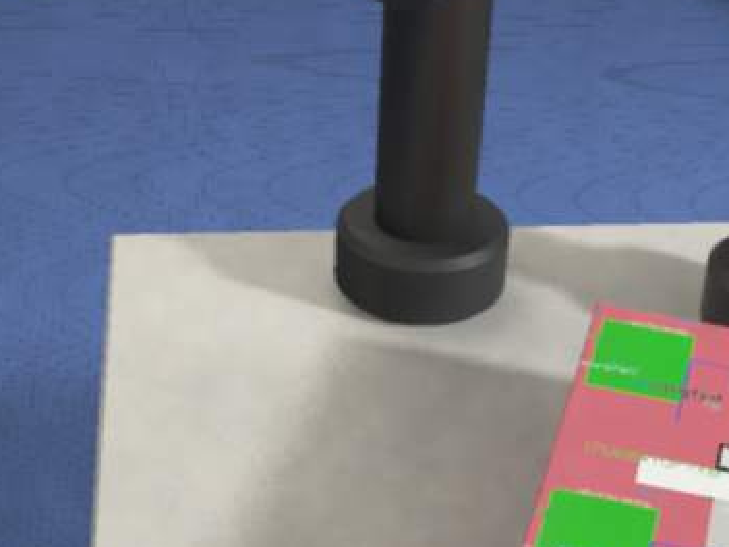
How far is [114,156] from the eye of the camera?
228.0 centimetres

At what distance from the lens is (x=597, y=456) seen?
22.24 inches

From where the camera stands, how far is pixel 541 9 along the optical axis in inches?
109.21

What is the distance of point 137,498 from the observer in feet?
2.028

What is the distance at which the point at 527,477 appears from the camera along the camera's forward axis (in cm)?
63.4

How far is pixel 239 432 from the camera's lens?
65.3 cm

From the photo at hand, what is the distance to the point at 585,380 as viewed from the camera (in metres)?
0.602

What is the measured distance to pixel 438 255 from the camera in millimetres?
702
